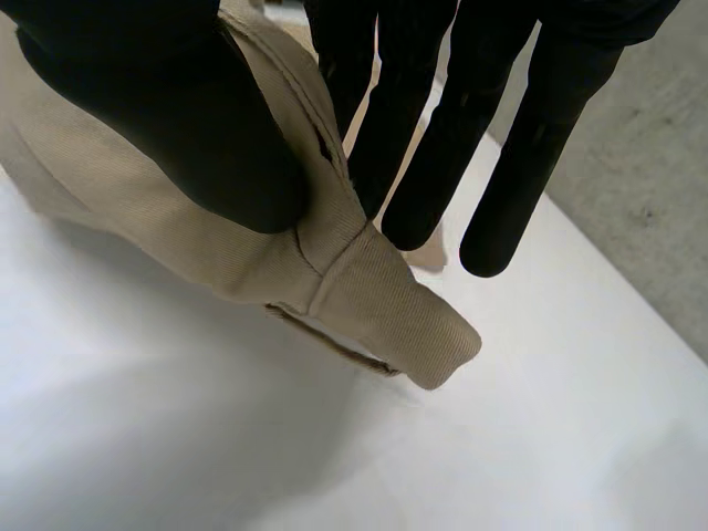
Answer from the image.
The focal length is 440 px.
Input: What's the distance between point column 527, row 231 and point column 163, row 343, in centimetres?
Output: 42.0 centimetres
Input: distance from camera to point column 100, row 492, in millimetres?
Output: 159 millimetres
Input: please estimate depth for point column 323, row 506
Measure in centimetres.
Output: 18.9 centimetres
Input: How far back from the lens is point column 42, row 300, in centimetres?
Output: 18.9 centimetres
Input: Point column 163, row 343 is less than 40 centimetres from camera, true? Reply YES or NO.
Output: YES
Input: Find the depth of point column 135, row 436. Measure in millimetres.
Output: 174 millimetres
